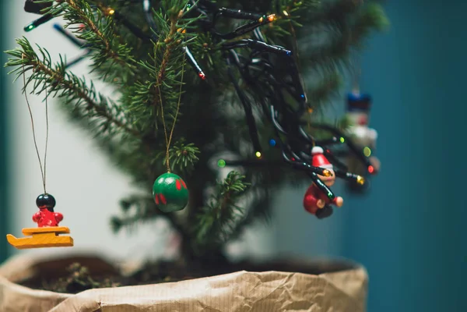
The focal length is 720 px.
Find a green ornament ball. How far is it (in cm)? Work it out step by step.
Position in the image: (170, 193)
Edges: (163, 174), (177, 210)
Size in pixels = √((177 - 163)² + (210 - 174)²) = 39 px
Real size ≈ 2.5 cm
Depth = focal length × real size / size in pixels = 720 × 2.5 / 39 = 46.2 cm
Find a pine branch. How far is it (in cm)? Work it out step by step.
Position in the image: (65, 86)
Edges: (9, 50), (138, 134)
Size in pixels = √((138 - 9)² + (134 - 50)²) = 154 px
Real size ≈ 10.4 cm
Depth = focal length × real size / size in pixels = 720 × 10.4 / 154 = 48.6 cm
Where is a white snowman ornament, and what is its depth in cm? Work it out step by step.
Position in the image: (361, 132)
Edges: (357, 92), (365, 175)
Size in pixels = √((365 - 357)² + (175 - 92)²) = 83 px
Real size ≈ 6.9 cm
Depth = focal length × real size / size in pixels = 720 × 6.9 / 83 = 59.9 cm
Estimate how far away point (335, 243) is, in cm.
86.3
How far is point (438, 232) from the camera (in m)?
0.761
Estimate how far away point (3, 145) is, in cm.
85.6
